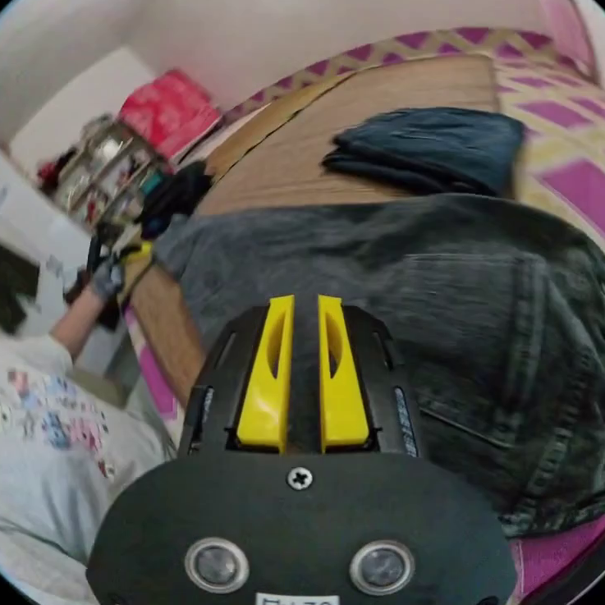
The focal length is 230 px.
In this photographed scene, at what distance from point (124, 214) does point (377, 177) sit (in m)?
3.197

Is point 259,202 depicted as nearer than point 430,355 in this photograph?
No

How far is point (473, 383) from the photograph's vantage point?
0.489ft

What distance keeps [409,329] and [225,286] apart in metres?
0.316

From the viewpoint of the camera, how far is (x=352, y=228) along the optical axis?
31.8 centimetres

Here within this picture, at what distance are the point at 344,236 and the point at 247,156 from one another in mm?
813

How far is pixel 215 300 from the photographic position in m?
0.394

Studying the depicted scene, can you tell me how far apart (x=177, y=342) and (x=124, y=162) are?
3.206 meters

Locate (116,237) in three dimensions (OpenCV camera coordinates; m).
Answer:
(-2.060, -0.703, 2.021)

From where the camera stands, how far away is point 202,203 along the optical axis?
0.789 meters

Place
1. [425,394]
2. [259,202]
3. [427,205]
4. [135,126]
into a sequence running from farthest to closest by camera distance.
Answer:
[135,126] > [259,202] > [427,205] > [425,394]

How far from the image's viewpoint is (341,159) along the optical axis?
0.423m

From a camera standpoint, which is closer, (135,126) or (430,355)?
(430,355)

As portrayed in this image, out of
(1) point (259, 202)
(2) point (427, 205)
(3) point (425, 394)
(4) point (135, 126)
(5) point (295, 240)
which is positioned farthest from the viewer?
(4) point (135, 126)

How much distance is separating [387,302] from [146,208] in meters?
1.039

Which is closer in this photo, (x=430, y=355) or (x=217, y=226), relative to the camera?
(x=430, y=355)

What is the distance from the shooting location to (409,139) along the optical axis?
313mm

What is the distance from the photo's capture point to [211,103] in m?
2.205

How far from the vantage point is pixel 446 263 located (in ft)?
0.701

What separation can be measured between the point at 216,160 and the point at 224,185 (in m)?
0.601

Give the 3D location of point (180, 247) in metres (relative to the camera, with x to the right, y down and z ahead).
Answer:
(-0.360, -0.160, 0.618)

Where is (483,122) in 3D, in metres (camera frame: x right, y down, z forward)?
(0.325, -0.322, 0.259)

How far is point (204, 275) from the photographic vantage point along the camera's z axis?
465mm
